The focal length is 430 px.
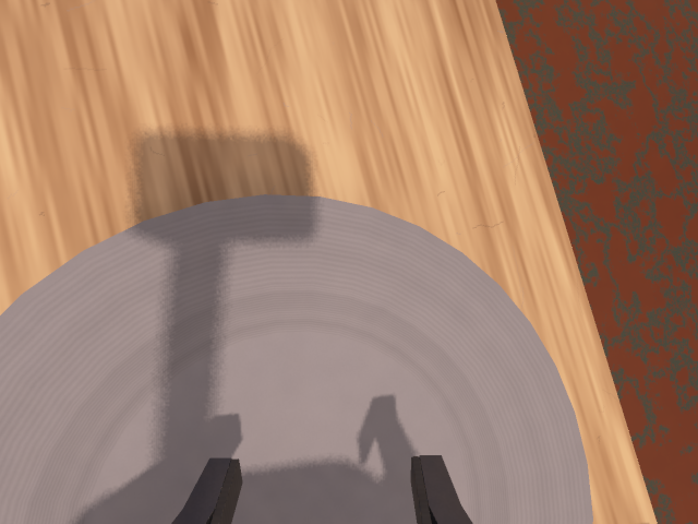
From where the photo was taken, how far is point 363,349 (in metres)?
0.179

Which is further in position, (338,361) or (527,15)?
(527,15)

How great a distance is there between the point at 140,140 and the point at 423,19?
147 millimetres

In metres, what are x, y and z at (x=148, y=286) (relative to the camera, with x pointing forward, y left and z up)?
(0.153, 0.072, -0.009)

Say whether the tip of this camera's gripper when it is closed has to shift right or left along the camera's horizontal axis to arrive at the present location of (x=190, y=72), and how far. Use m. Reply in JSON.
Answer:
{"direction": "left", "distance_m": 0.060}

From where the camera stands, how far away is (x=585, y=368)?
0.690 feet

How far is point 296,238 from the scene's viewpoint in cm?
16.9

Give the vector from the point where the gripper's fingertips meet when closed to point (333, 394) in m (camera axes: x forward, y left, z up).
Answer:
(0.043, -0.001, 0.009)

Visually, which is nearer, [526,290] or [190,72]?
[190,72]

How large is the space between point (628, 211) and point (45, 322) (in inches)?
60.95

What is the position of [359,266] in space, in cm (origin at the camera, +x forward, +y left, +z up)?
(17.5, -0.4, -0.2)

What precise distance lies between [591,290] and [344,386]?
1.296m

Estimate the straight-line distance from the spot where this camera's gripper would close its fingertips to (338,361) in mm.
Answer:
51

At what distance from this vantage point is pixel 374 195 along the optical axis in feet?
0.636

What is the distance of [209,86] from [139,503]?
16.3cm

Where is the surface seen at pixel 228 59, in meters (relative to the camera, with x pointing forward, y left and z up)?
(0.185, 0.052, 0.087)

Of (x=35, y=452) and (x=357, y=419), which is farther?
(x=357, y=419)

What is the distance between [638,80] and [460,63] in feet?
5.213

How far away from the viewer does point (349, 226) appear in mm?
174

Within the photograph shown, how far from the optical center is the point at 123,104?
0.171 m

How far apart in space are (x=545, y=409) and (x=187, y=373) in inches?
5.93

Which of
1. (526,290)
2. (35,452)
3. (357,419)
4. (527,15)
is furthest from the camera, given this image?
(527,15)

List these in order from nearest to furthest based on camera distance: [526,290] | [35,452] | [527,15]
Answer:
1. [35,452]
2. [526,290]
3. [527,15]

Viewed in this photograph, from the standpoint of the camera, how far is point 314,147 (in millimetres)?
189

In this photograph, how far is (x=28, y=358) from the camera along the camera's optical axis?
14.0 cm

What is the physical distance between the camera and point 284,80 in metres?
0.190
